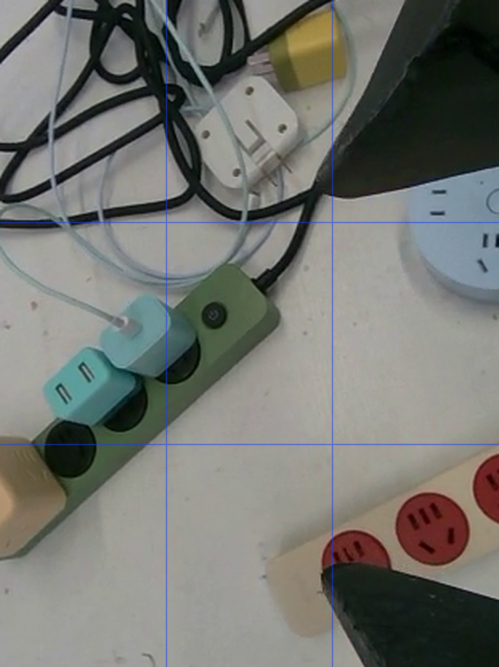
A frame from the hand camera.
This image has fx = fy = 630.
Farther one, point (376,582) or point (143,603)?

point (143,603)

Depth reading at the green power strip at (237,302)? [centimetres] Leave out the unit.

37.9

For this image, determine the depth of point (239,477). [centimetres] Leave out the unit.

38.6

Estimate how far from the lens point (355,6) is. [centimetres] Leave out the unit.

42.9

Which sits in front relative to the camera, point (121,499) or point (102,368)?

point (102,368)

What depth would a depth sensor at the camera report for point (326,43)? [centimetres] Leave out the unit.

38.8

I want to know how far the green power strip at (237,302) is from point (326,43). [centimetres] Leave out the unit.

16.9

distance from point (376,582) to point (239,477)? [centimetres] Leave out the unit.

25.6

